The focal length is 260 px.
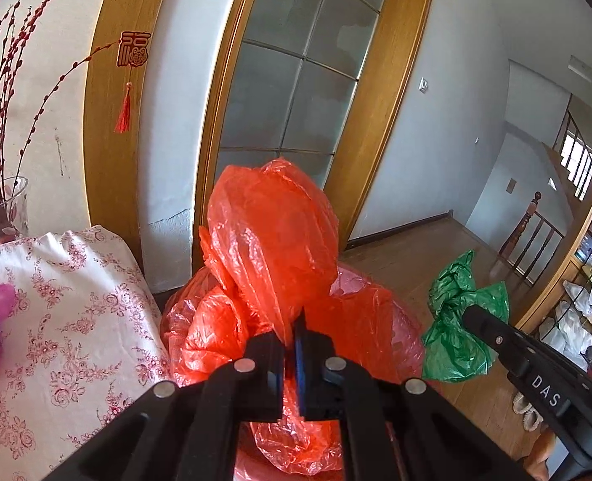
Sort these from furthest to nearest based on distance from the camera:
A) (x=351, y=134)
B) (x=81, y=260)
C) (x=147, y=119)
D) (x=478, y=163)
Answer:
1. (x=478, y=163)
2. (x=351, y=134)
3. (x=147, y=119)
4. (x=81, y=260)

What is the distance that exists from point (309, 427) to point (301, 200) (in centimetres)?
11.4

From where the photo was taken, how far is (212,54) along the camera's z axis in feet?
1.83

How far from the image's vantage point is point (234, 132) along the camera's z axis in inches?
43.12

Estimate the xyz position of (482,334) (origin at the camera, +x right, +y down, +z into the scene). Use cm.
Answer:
(12.5, 6.1, 13.0)

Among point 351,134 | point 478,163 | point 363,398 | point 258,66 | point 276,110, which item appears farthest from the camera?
point 478,163

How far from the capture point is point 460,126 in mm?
1904

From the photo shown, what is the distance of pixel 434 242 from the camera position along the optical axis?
2440 mm

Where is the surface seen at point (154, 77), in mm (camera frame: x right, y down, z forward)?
(-364, -434, 505)

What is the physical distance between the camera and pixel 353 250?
1788mm

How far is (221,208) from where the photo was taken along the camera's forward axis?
0.12m

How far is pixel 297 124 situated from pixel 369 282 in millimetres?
1161

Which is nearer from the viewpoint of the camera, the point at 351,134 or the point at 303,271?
the point at 303,271

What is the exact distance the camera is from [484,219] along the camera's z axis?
12.752 ft

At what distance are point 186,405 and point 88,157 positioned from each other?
2.361 ft

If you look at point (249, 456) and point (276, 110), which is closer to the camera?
point (249, 456)

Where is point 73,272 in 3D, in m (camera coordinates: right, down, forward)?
(-0.249, 0.033, 0.210)

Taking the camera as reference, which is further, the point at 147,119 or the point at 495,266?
the point at 495,266

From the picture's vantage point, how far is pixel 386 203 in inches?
69.98

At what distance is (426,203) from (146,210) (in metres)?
2.43

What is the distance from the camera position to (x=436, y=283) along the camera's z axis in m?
0.19

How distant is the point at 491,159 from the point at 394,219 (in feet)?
11.08

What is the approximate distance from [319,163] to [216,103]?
97.0 centimetres
